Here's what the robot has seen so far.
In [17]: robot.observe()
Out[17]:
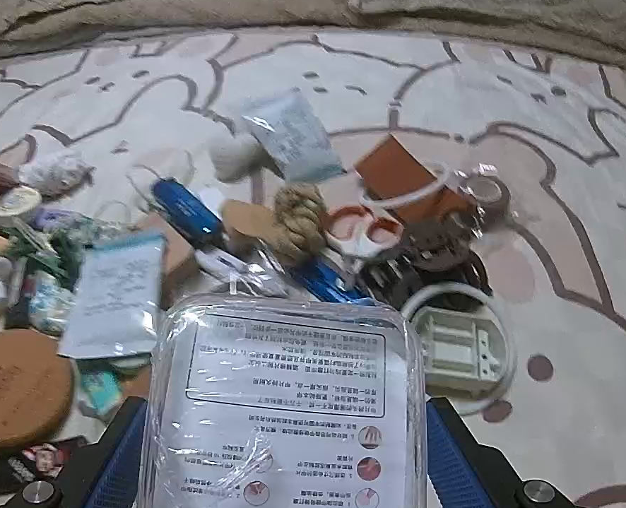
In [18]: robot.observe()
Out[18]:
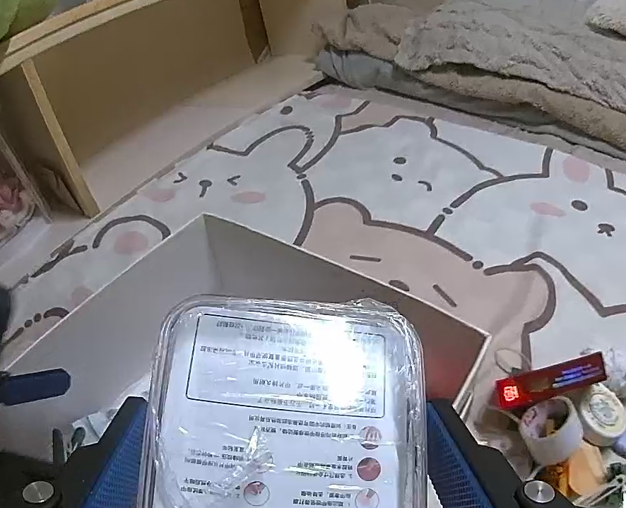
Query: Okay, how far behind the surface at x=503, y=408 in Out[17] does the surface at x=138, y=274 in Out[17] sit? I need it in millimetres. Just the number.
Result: 38
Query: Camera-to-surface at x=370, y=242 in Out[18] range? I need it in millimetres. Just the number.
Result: 518
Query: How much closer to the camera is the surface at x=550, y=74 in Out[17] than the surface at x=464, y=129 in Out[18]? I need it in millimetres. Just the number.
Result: 115
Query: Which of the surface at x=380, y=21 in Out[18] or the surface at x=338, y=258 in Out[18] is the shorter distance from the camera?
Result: surface at x=338, y=258 in Out[18]
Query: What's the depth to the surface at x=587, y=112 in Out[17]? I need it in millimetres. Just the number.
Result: 497
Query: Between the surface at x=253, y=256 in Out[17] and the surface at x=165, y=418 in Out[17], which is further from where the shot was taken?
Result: surface at x=253, y=256 in Out[17]
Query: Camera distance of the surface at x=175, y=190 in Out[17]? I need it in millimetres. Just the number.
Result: 345
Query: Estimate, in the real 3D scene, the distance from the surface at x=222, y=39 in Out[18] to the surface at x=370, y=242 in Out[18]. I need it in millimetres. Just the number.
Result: 733
